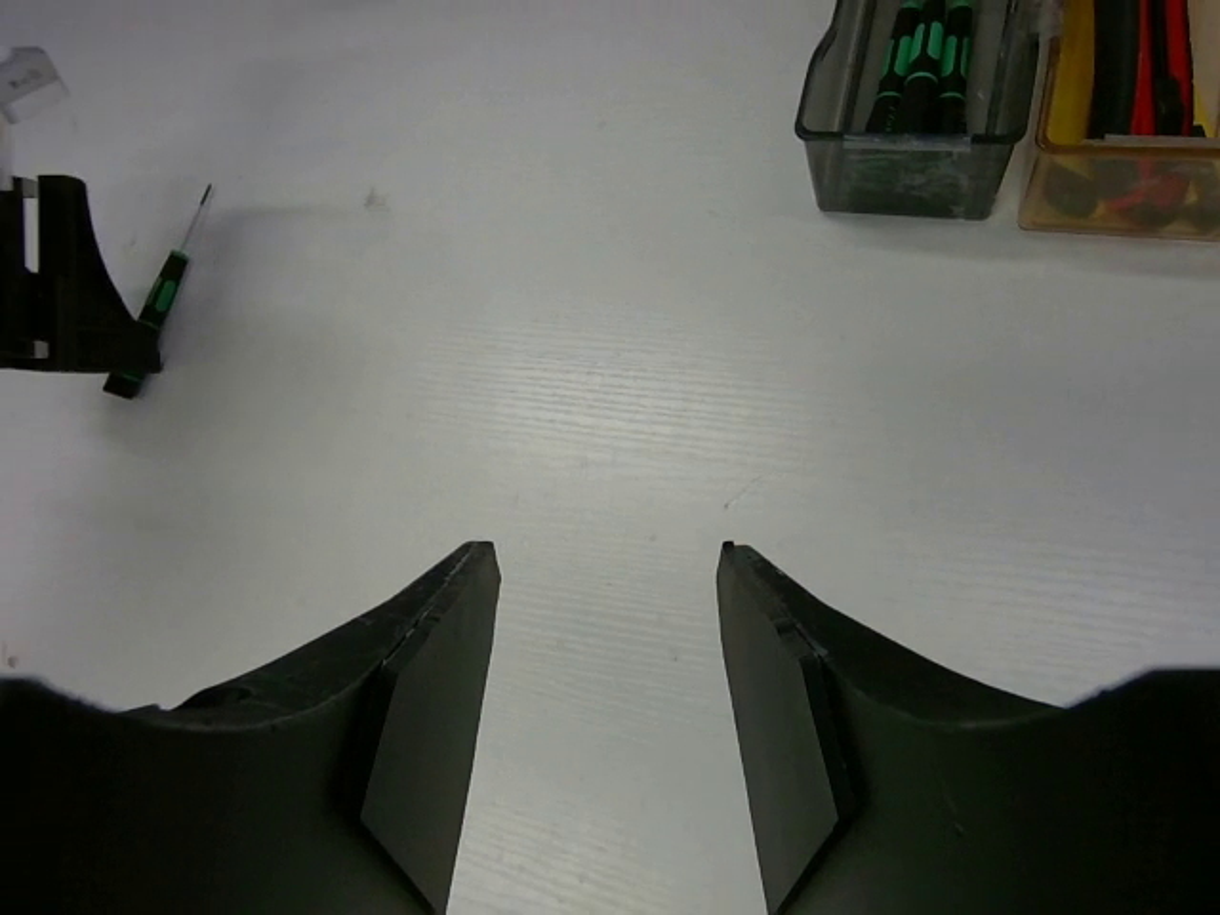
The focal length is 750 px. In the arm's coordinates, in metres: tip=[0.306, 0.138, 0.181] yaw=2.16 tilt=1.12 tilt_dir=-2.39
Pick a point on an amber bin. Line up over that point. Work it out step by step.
Amber bin: at (1125, 199)
Where the gripper would land: (749, 599)
Offset right in the picture ≈ 0.152 m
Offset up in the picture ≈ 0.140 m
Picture right, in the arm's axes = (cos(yaw), sin(yaw)) = (cos(2.16), sin(2.16)) = (-0.556, 0.831)
Picture up, in the arm's axes = (-sin(yaw), cos(yaw)) = (-0.831, -0.556)
Move = offset right × picture right + offset up × picture up = 0.152 × (-0.556, 0.831) + 0.140 × (-0.831, -0.556) = (-0.201, 0.048) m
Target = tip + move = (0.306, 0.138) + (-0.201, 0.048) = (0.105, 0.186) m
Length of the move = √((-0.201)² + 0.048²) = 0.207 m
Already lined up (within 0.02 m)? 0.207 ≥ 0.02, so no
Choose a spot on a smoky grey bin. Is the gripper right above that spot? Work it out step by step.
Smoky grey bin: at (908, 172)
Where the gripper would land: (749, 599)
Offset right in the picture ≈ 0.077 m
Offset up in the picture ≈ 0.162 m
Picture right, in the arm's axes = (cos(yaw), sin(yaw)) = (cos(2.16), sin(2.16)) = (-0.556, 0.831)
Picture up, in the arm's axes = (-sin(yaw), cos(yaw)) = (-0.831, -0.556)
Move = offset right × picture right + offset up × picture up = 0.077 × (-0.556, 0.831) + 0.162 × (-0.831, -0.556) = (-0.177, -0.026) m
Target = tip + move = (0.306, 0.138) + (-0.177, -0.026) = (0.129, 0.112) m
Length of the move = √((-0.177)² + (-0.026)²) = 0.179 m
Lined up (within 0.02 m)? 0.179 ≥ 0.02, so no
